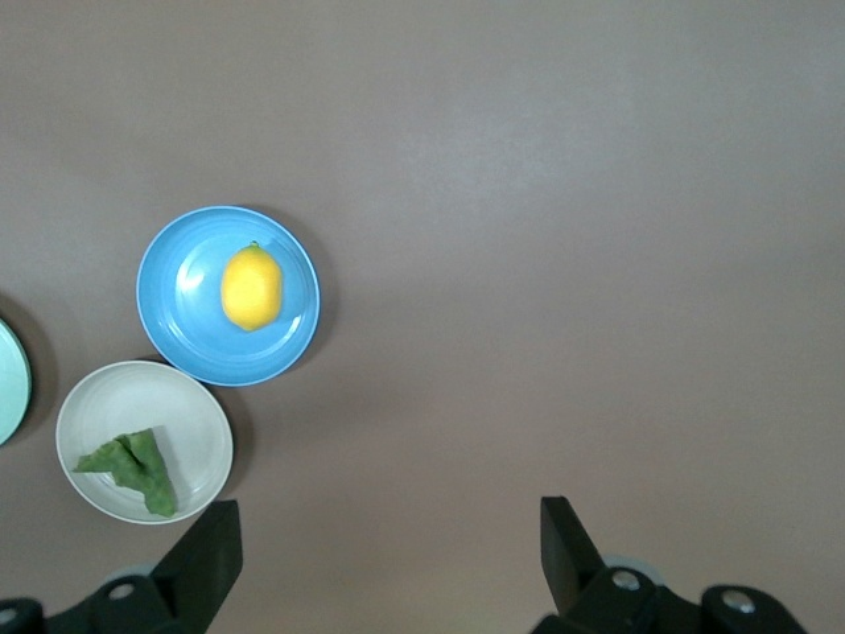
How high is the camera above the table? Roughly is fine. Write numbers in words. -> fifty-eight centimetres
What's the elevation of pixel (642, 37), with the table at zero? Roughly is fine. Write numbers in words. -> zero centimetres
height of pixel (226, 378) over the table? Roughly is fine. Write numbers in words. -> two centimetres
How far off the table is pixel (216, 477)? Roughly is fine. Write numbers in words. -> two centimetres
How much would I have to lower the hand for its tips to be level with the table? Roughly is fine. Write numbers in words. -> forty-three centimetres
